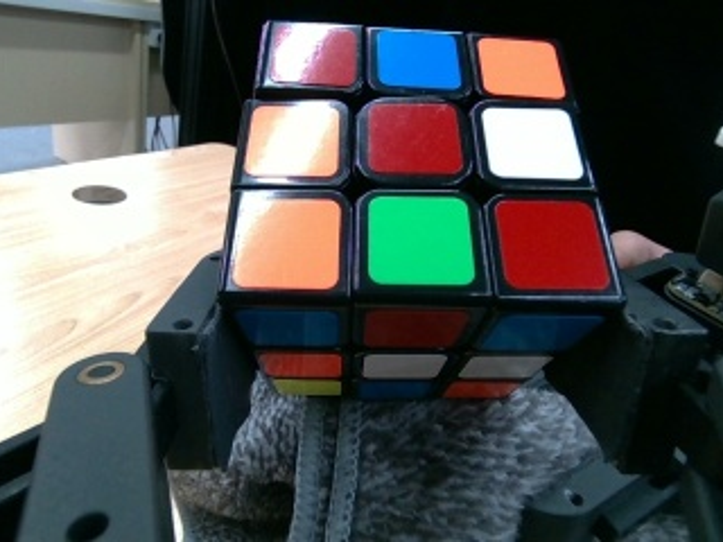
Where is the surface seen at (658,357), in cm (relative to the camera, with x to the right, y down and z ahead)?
(4.2, 1.2, 7.0)

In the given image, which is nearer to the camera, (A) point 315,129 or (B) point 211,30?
(A) point 315,129

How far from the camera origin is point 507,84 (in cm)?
9.1

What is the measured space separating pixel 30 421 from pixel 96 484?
0.778 ft

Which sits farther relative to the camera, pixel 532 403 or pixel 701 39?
pixel 701 39

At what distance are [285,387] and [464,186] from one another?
0.067m

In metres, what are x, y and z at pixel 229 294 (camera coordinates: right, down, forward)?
(-0.020, 0.004, 0.074)

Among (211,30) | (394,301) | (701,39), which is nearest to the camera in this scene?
(394,301)

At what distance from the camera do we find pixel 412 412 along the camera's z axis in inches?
5.60

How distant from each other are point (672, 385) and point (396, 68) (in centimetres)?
6.9

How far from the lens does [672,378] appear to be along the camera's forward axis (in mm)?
72

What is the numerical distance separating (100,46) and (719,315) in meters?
1.900

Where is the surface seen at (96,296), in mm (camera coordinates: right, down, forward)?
(-184, 18, 333)

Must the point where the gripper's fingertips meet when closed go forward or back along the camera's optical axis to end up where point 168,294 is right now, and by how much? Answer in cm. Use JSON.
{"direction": "forward", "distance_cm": 24.2}

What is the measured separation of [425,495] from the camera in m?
0.138

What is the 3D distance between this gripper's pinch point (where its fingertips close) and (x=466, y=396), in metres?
0.046

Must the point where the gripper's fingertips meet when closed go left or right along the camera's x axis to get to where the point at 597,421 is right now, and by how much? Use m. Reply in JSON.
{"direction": "right", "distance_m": 0.033}

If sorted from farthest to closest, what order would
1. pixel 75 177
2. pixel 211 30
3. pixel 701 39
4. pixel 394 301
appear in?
1. pixel 211 30
2. pixel 701 39
3. pixel 75 177
4. pixel 394 301

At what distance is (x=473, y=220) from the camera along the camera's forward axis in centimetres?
7.9

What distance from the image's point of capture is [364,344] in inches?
3.47

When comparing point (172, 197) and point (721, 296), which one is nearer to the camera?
point (721, 296)

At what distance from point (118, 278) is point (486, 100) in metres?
0.339

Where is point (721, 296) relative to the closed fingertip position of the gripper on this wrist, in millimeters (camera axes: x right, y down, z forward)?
(111, 1, 48)

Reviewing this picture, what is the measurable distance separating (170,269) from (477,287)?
35.3 cm

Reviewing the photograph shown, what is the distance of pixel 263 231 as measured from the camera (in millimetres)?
77

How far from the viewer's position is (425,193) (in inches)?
3.20

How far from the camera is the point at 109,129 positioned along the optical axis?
5.944 ft
